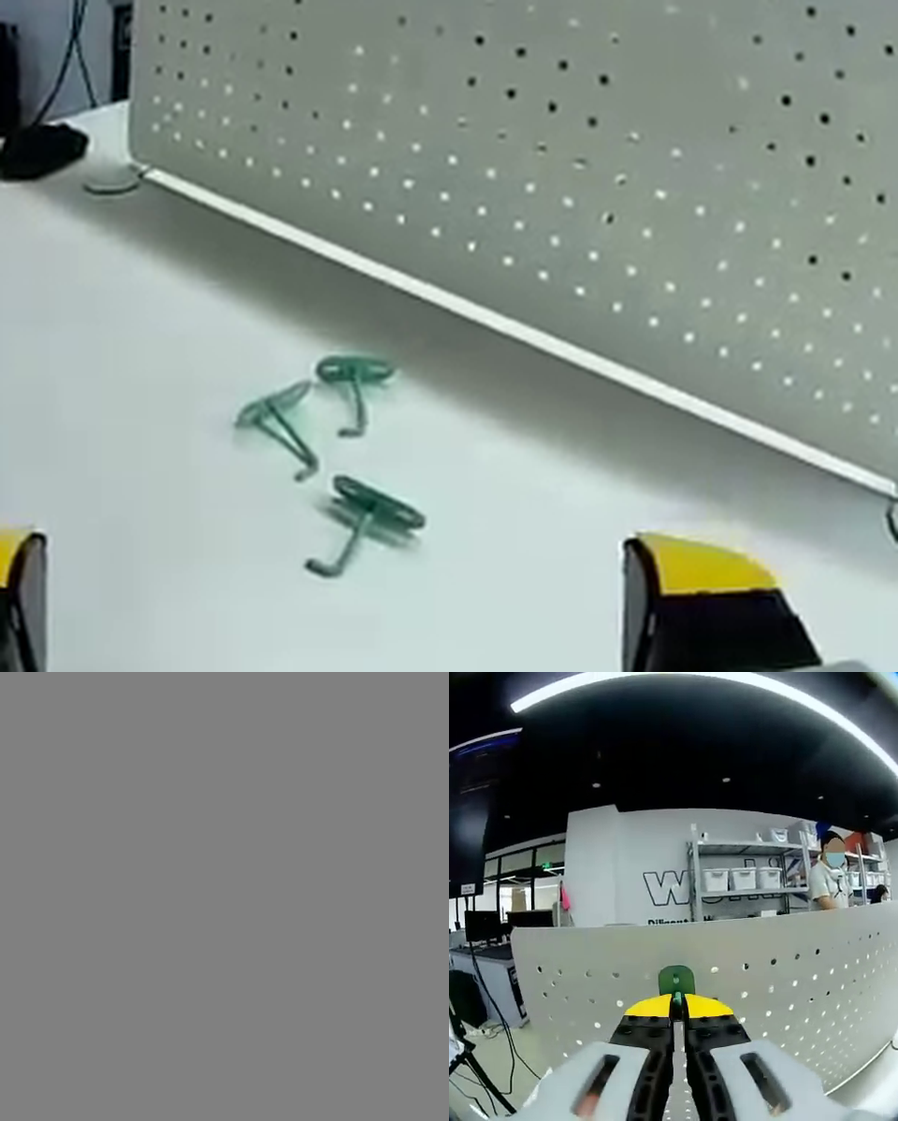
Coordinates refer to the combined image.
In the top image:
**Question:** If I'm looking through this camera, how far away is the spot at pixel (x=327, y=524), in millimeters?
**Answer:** 261mm

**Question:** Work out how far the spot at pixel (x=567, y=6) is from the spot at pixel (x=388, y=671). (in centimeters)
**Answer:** 33.1cm

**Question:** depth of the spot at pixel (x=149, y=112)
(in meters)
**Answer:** 0.443m

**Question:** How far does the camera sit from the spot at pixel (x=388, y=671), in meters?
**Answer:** 0.213m

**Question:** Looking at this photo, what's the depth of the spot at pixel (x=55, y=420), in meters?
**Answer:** 0.256m

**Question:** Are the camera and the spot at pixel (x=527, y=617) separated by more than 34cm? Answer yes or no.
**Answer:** no

